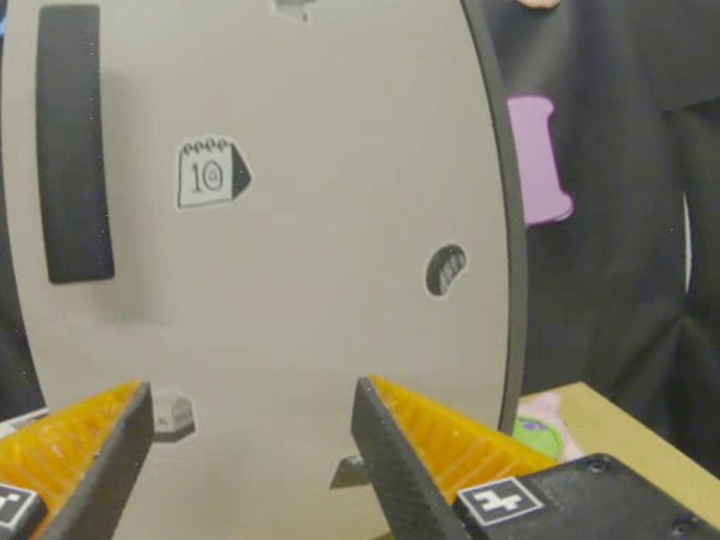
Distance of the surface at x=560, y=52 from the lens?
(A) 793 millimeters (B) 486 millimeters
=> A
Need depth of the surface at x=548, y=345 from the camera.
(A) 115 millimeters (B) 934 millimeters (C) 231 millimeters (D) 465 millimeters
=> B
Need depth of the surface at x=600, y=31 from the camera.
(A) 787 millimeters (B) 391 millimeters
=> A
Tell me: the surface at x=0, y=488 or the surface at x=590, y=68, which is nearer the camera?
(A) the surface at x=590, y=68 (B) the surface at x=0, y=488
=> B
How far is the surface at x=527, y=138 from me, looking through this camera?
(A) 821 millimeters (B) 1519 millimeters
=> A
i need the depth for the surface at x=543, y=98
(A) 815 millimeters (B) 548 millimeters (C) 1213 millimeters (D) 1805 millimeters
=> A
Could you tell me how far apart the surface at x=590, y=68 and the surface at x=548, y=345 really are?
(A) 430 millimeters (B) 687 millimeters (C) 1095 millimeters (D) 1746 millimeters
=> B
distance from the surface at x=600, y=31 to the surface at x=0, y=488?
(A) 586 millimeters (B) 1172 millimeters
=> B
